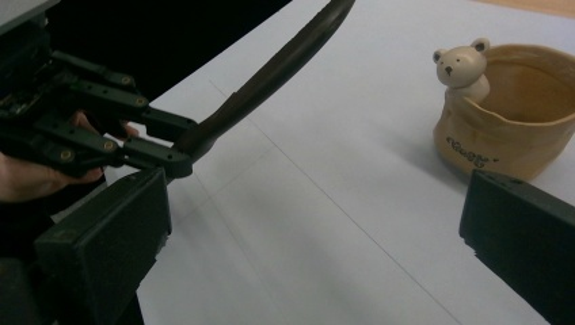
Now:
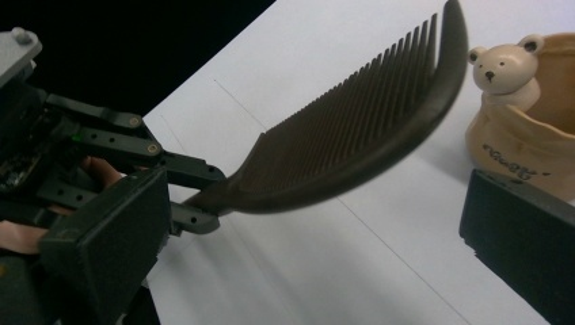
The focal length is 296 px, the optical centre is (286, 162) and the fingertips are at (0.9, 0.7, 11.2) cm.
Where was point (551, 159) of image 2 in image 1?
[499, 145]
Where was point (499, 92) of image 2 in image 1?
[457, 86]
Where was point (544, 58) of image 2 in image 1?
[496, 65]
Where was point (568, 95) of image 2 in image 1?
[520, 100]
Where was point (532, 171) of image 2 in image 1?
[485, 158]
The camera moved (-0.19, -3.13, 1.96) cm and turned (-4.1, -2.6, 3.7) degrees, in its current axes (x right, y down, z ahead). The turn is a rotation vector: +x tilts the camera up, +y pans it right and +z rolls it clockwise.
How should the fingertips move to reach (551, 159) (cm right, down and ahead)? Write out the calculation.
In image 1: (499, 145)
Lens distortion: small
Without the rotation = (499, 145) rotated by (4.1, 2.6, -3.7) degrees = (520, 108)
Parallax in y = 108 - 159 = -51 px
Pixels from centre = 108 - 162 = -54 px
Depth = (focal length · move down - pixels from centre · move ahead) / parallax = (296 · (-3.13) - (-54) · 1.96) / (-51) = (-926.48 - (-105.84)) / (-51) = -820.64 / (-51) = 16.1 cm
Right of the camera = (x - centre x) · depth / focal length = (551 - 286) · 16.1 / 296 = 14.4 cm
Down from the camera = (y - centre y) · depth / focal length = (159 - 162) · 16.1 / 296 = -0.2 cm
Offset = (right, down, depth) - fingertips = (14.4, -0.2, 16.1) - (0.9, 0.7, 11.2) = (13.5, -0.9, 4.9) cm
Would closing now pinch that exact spot? no
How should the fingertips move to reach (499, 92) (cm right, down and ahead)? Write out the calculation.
In image 1: (457, 86)
Lens distortion: small
Without the rotation = (457, 86) rotated by (4.1, 2.6, -3.7) degrees = (473, 48)
Parallax in y = 48 - 92 = -44 px
Pixels from centre = 48 - 162 = -114 px
Depth = (focal length · move down - pixels from centre · move ahead) / parallax = (296 · (-3.13) - (-114) · 1.96) / (-44) = (-926.48 - (-223.44)) / (-44) = -703.04 / (-44) = 16.0 cm
Right of the camera = (x - centre x) · depth / focal length = (499 - 286) · 16.0 / 296 = 11.5 cm
Down from the camera = (y - centre y) · depth / focal length = (92 - 162) · 16.0 / 296 = -3.8 cm
Offset = (right, down, depth) - fingertips = (11.5, -3.8, 16.0) - (0.9, 0.7, 11.2) = (10.6, -4.5, 4.8) cm
Would closing now pinch that exact spot? no
